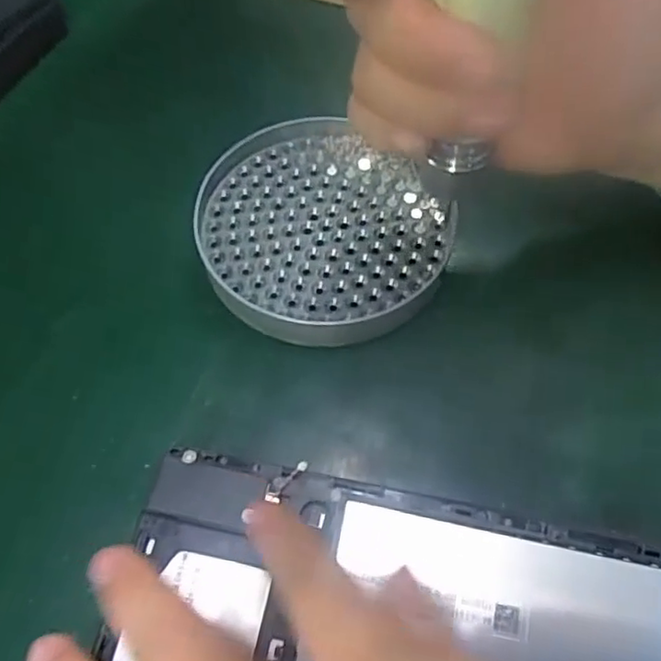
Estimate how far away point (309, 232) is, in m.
0.278
